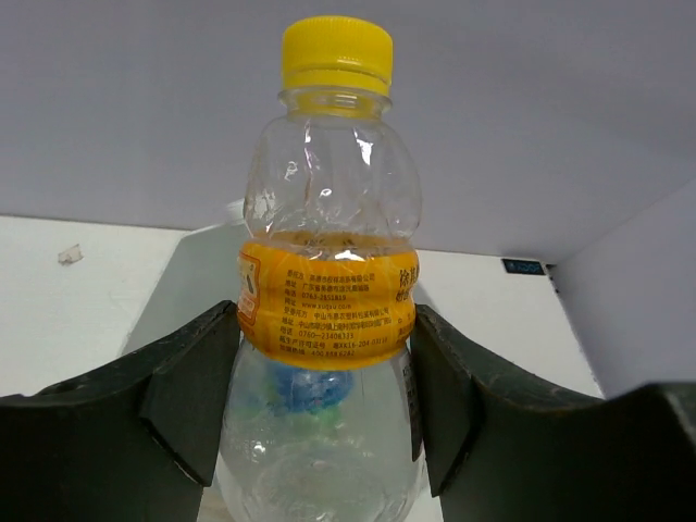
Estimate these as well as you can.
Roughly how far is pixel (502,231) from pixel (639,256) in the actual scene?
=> 25.6 cm
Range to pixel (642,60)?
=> 46.1 cm
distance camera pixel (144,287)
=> 53.4 cm
